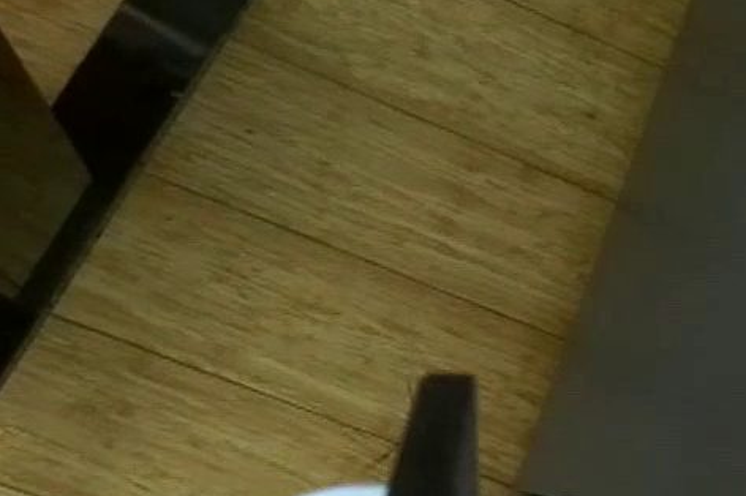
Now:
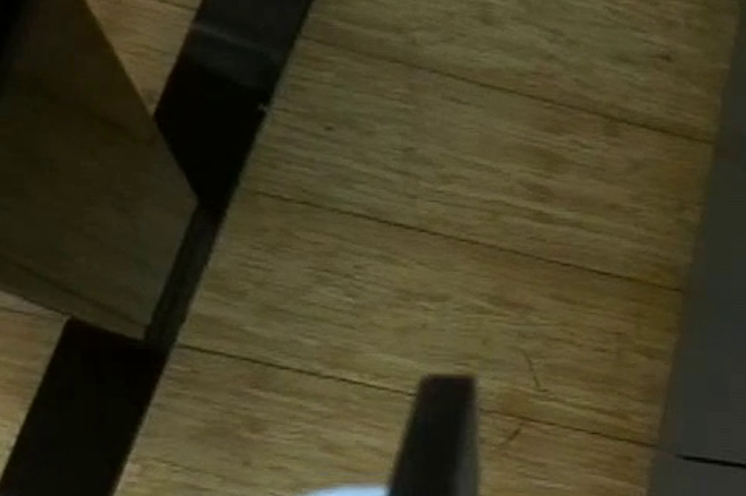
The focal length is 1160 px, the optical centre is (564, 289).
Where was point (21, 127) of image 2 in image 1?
out of view
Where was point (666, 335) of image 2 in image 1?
[549, 383]
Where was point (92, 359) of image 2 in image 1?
out of view
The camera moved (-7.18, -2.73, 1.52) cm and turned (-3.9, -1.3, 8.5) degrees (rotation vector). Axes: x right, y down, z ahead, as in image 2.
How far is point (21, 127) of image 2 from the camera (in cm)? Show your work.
In image 1: out of view, so can't triangulate
Depth by eye ~ 36.3 cm
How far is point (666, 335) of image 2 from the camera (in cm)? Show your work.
In image 1: (549, 383)
Lens distortion: small
Without the rotation = (549, 383) rotated by (3.9, 1.3, -8.5) degrees = (583, 303)
Parallax in x = 583 - 666 = -83 px
Pixels from centre = 583 - 564 = 19 px
Depth = (focal length * move right - pixels from centre * move ahead) / parallax = (1160 * (-7.18) - 19 * 1.52) / (-83) = (-8328.8 - 28.88) / (-83) = -8357.68 / (-83) = 100.7 cm
